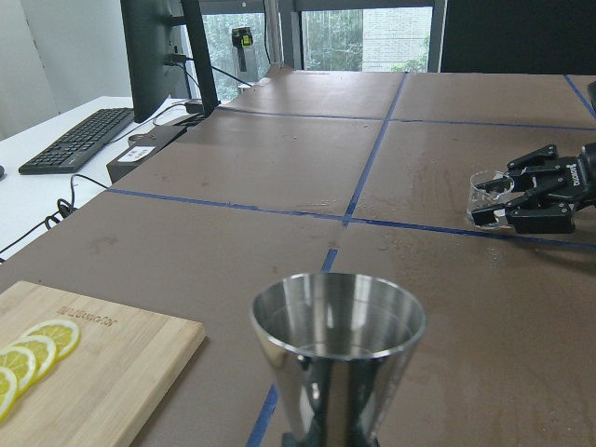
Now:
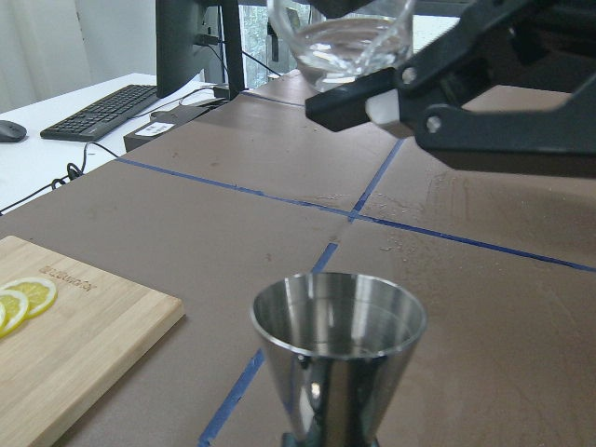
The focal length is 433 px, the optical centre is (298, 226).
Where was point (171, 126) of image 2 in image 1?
[152, 149]
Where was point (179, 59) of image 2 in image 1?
[152, 82]
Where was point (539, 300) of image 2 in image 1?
[530, 279]
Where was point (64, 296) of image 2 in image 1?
[88, 334]
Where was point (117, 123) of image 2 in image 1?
[95, 150]
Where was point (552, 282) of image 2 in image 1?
[540, 261]
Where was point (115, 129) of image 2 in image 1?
[93, 157]
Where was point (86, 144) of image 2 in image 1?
[71, 177]
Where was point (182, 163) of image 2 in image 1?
[173, 186]
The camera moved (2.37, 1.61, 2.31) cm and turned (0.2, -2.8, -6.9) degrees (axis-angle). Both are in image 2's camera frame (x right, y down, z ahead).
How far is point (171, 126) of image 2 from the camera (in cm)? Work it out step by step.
Match in image 1: (152, 149)
Lens distortion: small
Corrected for the turn = (152, 149) rotated by (-0.2, 2.8, 6.9) degrees = (185, 136)
Disparity in x = 185 - 171 = 14 px
Pixels from centre = 185 - 298 = -113 px
Depth = (focal length · move right - pixels from centre · move ahead) / disparity = (433 · 2.37 - (-113) · 2.31) / 14 = (1026.21 - (-261.03)) / 14 = 1287.24 / 14 = 91.9 cm
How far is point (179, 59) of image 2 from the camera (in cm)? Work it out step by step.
Match in image 1: (152, 82)
Lens distortion: small
Corrected for the turn = (152, 82) rotated by (-0.2, 2.8, 6.9) degrees = (193, 71)
Disparity in x = 193 - 179 = 14 px
Pixels from centre = 193 - 298 = -105 px
Depth = (focal length · move right - pixels from centre · move ahead) / disparity = (433 · 2.37 - (-105) · 2.31) / 14 = (1026.21 - (-242.55)) / 14 = 1268.76 / 14 = 90.6 cm
